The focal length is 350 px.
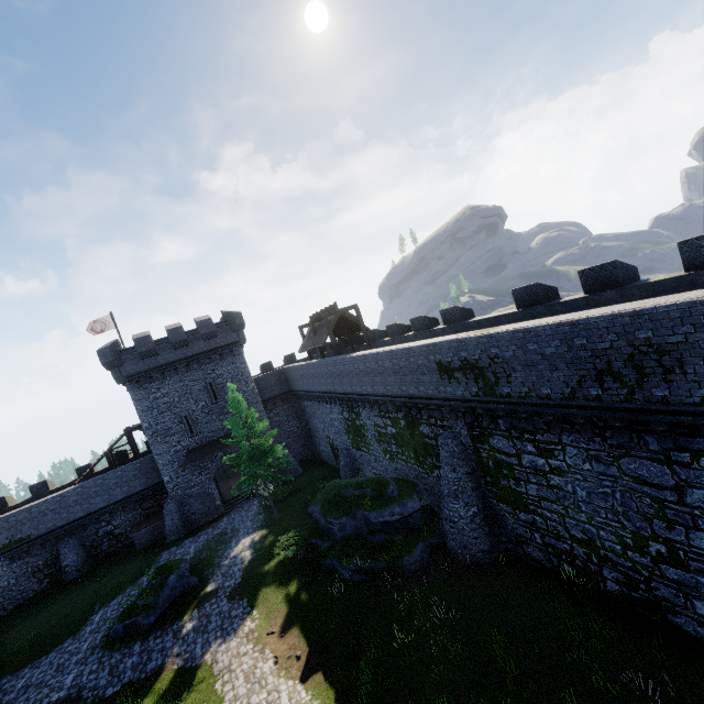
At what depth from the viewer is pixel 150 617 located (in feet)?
61.8

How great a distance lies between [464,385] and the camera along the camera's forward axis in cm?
1439

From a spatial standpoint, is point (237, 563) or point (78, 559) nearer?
point (237, 563)

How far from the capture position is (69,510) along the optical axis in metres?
29.6

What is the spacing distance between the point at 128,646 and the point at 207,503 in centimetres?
1351

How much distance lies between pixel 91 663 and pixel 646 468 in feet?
83.0

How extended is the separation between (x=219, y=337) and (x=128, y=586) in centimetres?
1960

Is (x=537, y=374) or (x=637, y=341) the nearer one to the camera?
(x=637, y=341)

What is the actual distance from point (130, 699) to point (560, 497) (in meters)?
19.0

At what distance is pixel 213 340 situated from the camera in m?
32.3

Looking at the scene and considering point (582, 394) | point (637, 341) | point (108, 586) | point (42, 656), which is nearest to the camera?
point (637, 341)

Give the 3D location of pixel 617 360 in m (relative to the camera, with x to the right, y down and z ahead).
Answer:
(6.90, 0.21, 9.15)

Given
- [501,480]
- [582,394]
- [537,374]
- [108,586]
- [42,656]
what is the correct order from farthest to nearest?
[108,586]
[42,656]
[501,480]
[537,374]
[582,394]

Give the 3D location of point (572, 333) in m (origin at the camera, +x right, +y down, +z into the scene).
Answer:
(6.22, -0.51, 9.93)

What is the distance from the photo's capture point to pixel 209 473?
104ft

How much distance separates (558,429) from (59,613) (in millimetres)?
32842

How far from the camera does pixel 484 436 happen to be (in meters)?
15.1

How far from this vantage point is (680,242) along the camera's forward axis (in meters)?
10.6

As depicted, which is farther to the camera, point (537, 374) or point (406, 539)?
point (406, 539)

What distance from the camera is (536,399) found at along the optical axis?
11648 mm

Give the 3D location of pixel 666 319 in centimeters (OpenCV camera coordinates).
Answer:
(714, -74, 800)

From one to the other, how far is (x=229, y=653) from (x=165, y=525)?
17589 millimetres

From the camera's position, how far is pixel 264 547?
23.2 metres
